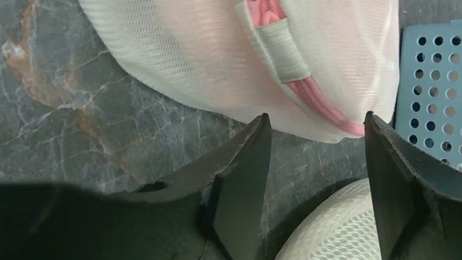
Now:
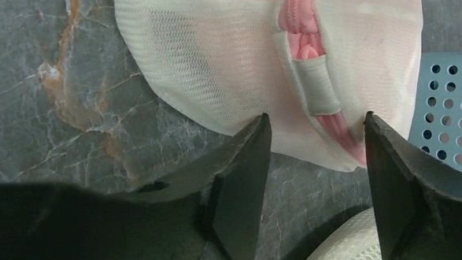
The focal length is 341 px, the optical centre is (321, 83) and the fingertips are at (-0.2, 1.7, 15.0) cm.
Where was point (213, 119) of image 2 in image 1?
[185, 93]
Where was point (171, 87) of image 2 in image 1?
[139, 62]
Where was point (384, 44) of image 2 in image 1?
[351, 7]
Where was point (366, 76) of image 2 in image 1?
[334, 39]
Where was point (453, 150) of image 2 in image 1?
[442, 120]
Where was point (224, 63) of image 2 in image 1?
[189, 36]
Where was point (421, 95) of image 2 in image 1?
[408, 68]
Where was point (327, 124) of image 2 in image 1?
[300, 91]
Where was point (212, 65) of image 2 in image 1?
[177, 39]
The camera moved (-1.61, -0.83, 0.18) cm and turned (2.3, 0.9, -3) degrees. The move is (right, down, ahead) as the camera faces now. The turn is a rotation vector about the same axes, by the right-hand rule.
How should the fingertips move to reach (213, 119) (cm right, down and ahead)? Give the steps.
Same point in image 1: (185, 93)
Lens distortion: small
Without the rotation = (185, 93) rotated by (-2.3, -0.9, 3) degrees = (178, 99)
Shift in x = 178 - 213 = -35 px
Pixels from centre = 178 - 321 = -143 px
Depth = (focal length * move right - pixels from centre * move ahead) / shift = (341 * (-1.61) - (-143) * 0.18) / (-35) = (-549.01 - (-25.74)) / (-35) = -523.27 / (-35) = 15.0 cm
Right of the camera = (x - centre x) * depth / focal length = (213 - 321) * 15.0 / 341 = -4.8 cm
Down from the camera = (y - centre y) * depth / focal length = (119 - 83) * 15.0 / 341 = 1.6 cm
From the fingertips = (right, down, depth) - fingertips = (-4.8, 1.6, 15.0) - (-0.2, 1.7, 15.0) = (-4.6, -0.1, 0.0) cm
Between the fingers? maybe
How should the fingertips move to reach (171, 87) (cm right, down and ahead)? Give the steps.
Same point in image 1: (139, 62)
Lens distortion: small
Without the rotation = (139, 62) rotated by (-2.3, -0.9, 3) degrees = (133, 66)
Shift in x = 133 - 171 = -38 px
Pixels from centre = 133 - 321 = -188 px
Depth = (focal length * move right - pixels from centre * move ahead) / shift = (341 * (-1.61) - (-188) * 0.18) / (-38) = (-549.01 - (-33.84)) / (-38) = -515.17 / (-38) = 13.6 cm
Right of the camera = (x - centre x) * depth / focal length = (171 - 321) * 13.6 / 341 = -6.0 cm
Down from the camera = (y - centre y) * depth / focal length = (87 - 83) * 13.6 / 341 = 0.2 cm
From the fingertips = (right, down, depth) - fingertips = (-6.0, 0.2, 13.6) - (-0.2, 1.7, 15.0) = (-5.8, -1.5, -1.4) cm
Between the fingers? no
